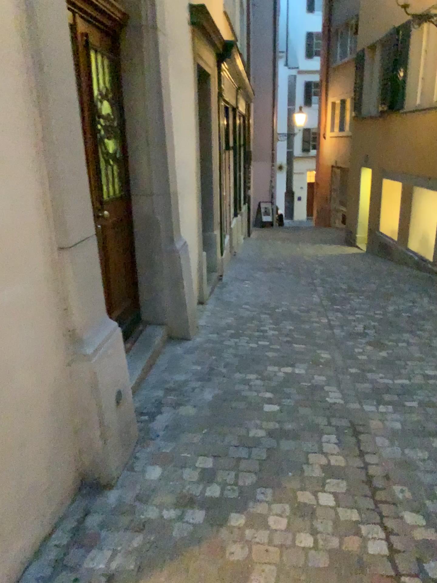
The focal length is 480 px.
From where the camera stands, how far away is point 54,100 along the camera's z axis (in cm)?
184

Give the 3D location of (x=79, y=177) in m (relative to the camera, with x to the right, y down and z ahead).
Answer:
(-0.59, -0.46, 2.04)

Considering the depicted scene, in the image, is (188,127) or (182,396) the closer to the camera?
(182,396)

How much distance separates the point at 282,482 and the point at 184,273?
7.42ft

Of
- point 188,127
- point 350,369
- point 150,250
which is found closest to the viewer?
point 350,369

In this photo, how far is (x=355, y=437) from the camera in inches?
103

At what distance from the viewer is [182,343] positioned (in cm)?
404

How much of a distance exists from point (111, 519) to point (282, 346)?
2397 mm

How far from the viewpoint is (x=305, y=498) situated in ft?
6.91

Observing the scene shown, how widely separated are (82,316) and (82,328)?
0.05 metres

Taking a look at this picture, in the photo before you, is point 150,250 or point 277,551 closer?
point 277,551

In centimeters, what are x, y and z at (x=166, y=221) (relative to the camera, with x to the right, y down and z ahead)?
(-42, -52, 387)

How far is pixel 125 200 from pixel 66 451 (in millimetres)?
2203

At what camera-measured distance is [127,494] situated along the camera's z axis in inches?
83.2

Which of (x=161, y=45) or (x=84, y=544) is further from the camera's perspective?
(x=161, y=45)

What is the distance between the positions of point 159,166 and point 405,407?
247 cm

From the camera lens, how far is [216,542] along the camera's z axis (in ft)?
6.01

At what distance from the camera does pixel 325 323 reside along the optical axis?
15.7ft

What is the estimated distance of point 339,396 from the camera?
124 inches

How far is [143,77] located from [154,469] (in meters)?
2.71

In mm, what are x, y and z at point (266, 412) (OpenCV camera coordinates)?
(295, 768, 2891)

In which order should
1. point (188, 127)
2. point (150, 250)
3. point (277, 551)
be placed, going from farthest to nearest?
point (188, 127), point (150, 250), point (277, 551)

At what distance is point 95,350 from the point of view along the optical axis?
2.12 m
